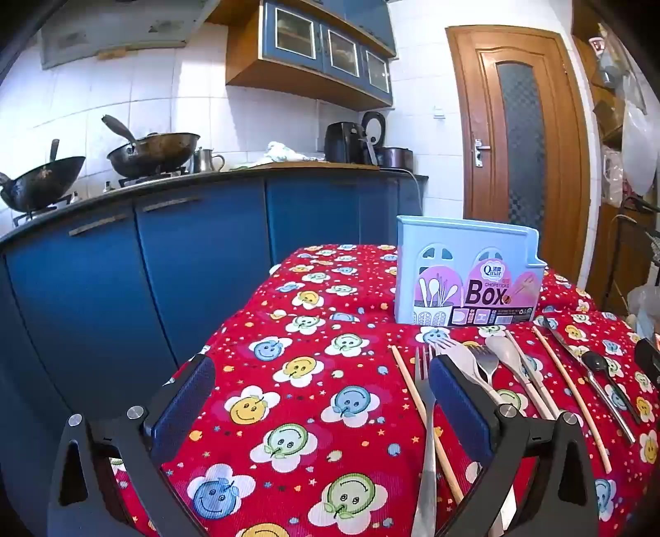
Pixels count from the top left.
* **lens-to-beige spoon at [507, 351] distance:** 18.3 cm
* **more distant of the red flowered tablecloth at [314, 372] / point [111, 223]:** point [111, 223]
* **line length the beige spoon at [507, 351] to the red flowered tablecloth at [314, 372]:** 17.7 cm
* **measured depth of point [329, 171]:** 87.3 cm
